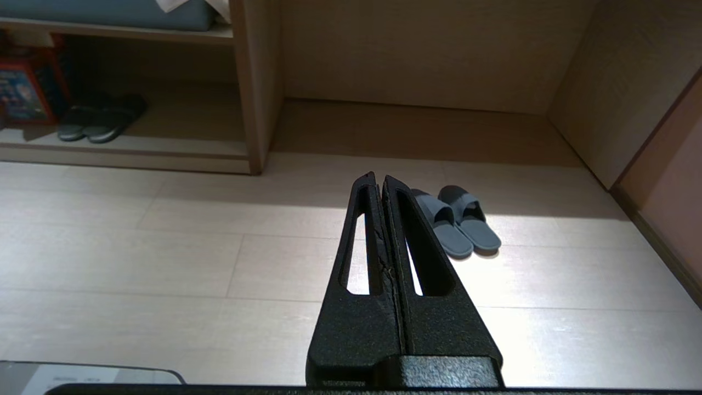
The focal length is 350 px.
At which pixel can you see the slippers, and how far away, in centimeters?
(479, 232), 99.4 centimeters

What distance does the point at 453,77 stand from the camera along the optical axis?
145.7cm

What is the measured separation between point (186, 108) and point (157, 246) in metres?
0.58

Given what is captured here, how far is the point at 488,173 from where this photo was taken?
1.23m

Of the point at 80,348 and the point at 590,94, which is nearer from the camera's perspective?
the point at 80,348

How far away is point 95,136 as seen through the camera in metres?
1.07

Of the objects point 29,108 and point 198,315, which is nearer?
point 198,315

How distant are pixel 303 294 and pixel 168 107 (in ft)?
2.90

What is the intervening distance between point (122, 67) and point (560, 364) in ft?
5.70

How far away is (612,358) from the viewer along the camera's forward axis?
30.21 inches

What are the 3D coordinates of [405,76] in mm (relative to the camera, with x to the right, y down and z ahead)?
(219, -500, 1454)

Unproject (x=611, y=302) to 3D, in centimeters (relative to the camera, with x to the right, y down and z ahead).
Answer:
(65.0, 26.1, 87.4)

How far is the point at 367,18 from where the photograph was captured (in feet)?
4.30

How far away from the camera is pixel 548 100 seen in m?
1.52

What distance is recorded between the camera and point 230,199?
105.1 cm

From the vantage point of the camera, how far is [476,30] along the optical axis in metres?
1.34

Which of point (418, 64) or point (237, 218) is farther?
point (418, 64)

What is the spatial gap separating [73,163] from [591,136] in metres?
1.76
